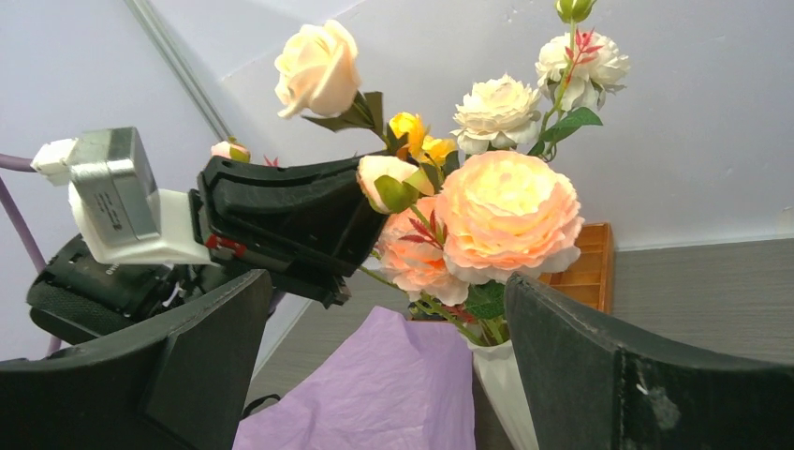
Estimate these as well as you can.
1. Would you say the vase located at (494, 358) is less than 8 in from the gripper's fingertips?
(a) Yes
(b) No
b
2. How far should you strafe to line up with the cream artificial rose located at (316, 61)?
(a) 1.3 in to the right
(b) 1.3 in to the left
b
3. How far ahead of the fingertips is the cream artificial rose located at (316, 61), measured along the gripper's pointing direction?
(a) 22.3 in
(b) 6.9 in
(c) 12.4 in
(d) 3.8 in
d
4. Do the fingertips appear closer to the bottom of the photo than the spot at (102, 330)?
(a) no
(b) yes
a
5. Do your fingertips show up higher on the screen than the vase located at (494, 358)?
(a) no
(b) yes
b
